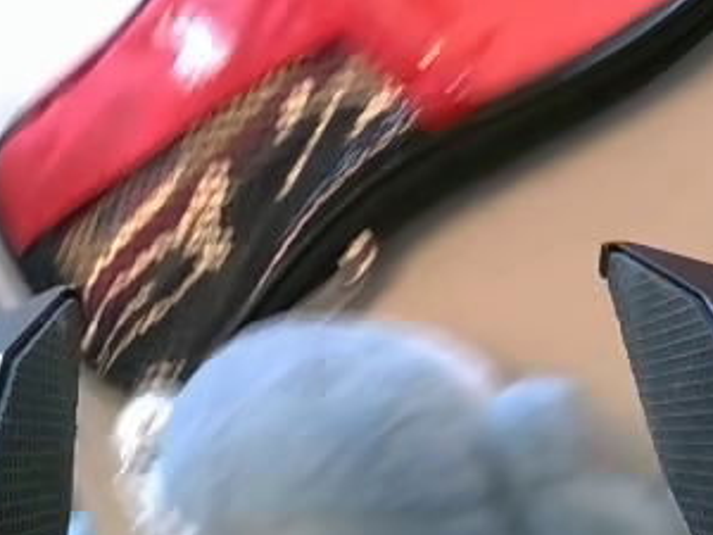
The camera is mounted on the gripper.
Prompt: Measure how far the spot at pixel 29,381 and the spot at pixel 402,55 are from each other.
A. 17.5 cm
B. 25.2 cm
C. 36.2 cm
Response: A.

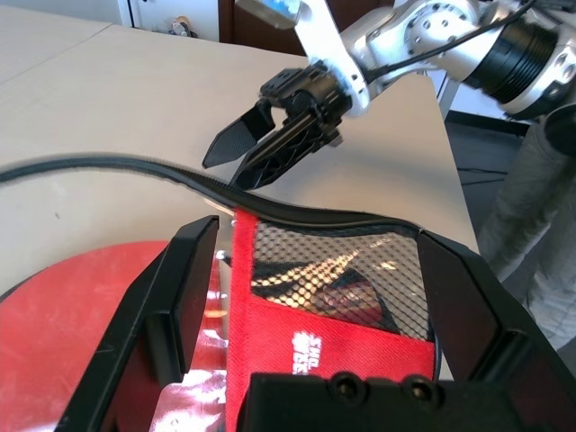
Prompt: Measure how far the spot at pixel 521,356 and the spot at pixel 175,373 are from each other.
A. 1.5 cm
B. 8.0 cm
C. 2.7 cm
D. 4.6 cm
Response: B.

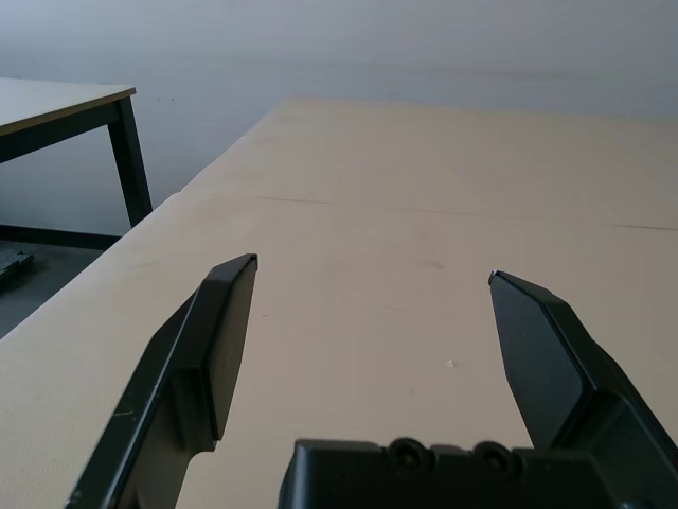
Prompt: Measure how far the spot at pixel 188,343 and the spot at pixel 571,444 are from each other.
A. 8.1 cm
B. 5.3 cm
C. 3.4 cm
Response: A.

